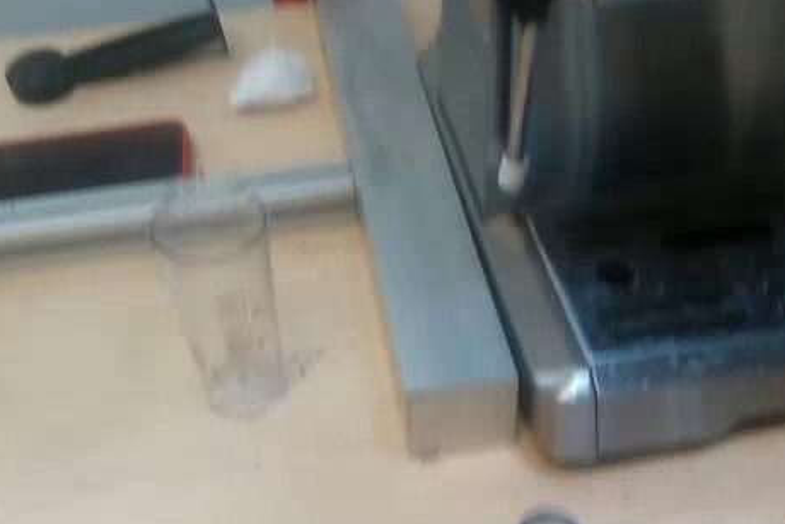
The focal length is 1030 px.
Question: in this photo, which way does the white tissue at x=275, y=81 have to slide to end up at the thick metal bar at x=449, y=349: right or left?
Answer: Right

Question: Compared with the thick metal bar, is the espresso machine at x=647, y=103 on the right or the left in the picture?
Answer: Right

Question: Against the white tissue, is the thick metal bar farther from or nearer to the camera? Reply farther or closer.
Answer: Closer

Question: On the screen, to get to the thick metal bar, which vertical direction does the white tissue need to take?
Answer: Down

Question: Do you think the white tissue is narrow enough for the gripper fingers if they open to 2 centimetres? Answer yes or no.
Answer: No

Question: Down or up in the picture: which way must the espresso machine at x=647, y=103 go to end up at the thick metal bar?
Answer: Down

